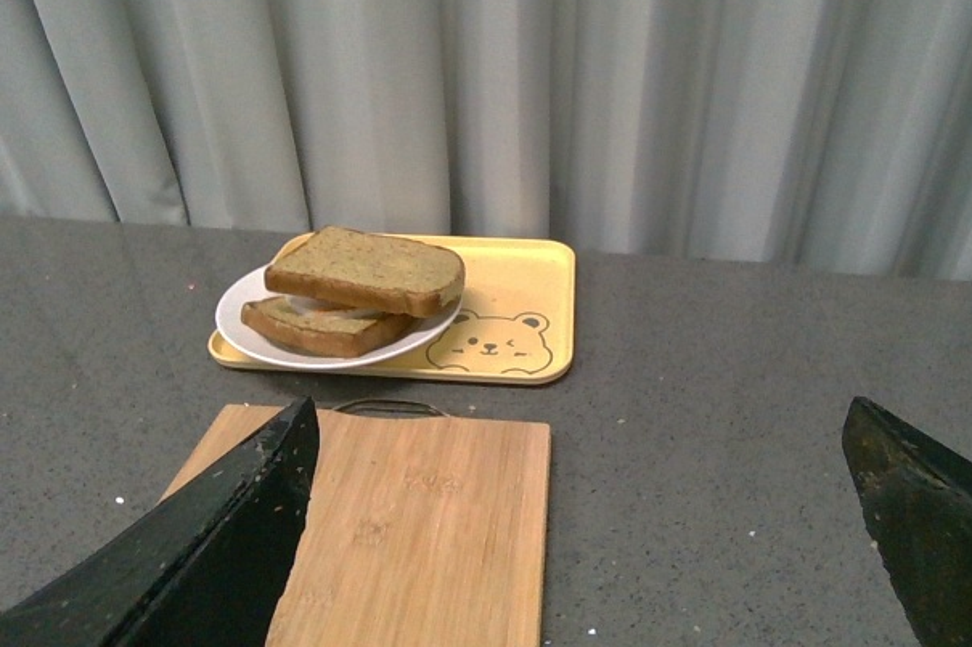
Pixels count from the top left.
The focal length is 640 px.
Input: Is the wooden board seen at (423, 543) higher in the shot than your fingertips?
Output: Nope.
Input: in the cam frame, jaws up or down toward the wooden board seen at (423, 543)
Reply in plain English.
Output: Down, in the image.
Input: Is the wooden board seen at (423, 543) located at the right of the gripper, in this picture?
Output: nope
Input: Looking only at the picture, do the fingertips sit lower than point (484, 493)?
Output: Nope.
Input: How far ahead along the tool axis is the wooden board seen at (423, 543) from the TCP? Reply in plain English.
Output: About 0.165 m, forward only.
